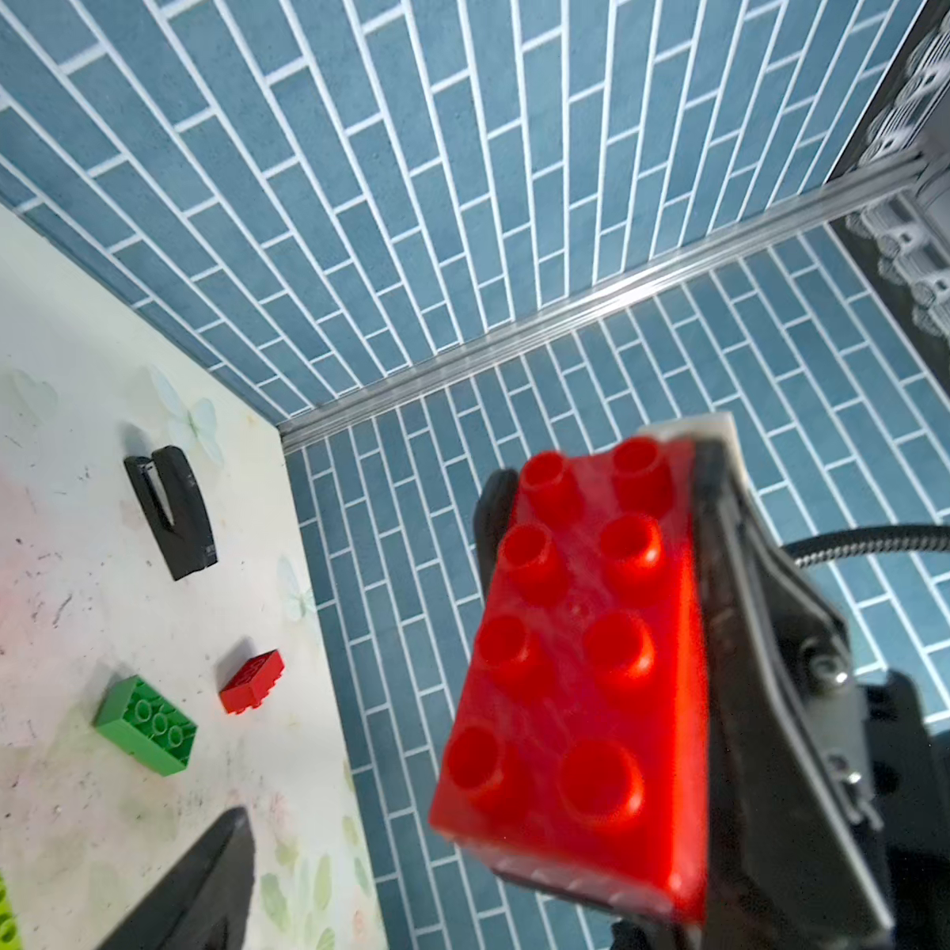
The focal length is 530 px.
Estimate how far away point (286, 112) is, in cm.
44.3
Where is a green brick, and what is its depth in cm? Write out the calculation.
Pixel: (143, 723)
Edges: (106, 694), (188, 757)
Size in the image = √((188 − 106)² + (757 − 694)²) = 103 px
Physical size ≈ 6.9 cm
Distance = focal length × physical size / size in the image = 530 × 6.9 / 103 = 35.5 cm
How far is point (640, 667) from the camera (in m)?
0.073
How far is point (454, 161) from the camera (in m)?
0.533
